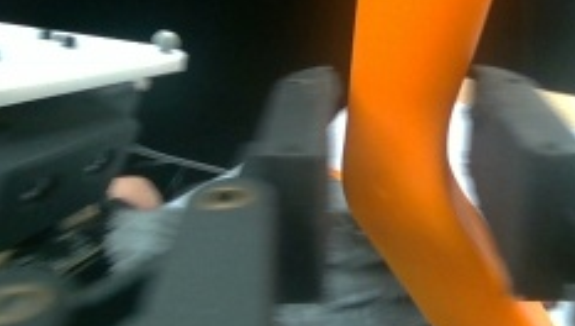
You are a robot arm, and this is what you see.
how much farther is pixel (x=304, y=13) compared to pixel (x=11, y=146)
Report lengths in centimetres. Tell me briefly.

110.8 cm more distance.

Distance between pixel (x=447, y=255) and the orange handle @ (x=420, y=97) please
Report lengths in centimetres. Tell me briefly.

I'd say 3.1 cm.

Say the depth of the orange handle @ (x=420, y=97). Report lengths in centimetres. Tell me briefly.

8.9 cm from the camera.

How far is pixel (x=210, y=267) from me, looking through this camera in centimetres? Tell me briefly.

Close to 5.9 cm.

